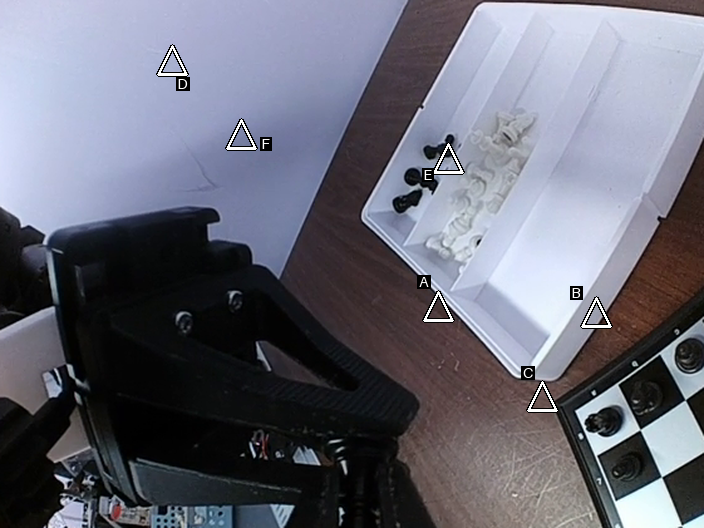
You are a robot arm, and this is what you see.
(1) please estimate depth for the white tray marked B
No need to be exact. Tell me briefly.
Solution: 24 centimetres from the camera.
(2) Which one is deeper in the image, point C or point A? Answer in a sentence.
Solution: It would be point A.
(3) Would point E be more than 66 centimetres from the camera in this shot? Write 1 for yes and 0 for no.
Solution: 0
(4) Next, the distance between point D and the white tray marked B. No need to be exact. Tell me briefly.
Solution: 62 centimetres or so.
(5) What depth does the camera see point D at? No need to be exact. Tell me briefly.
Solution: Roughly 54 centimetres from the viewpoint.
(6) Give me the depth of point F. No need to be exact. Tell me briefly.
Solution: 62 centimetres from the camera.
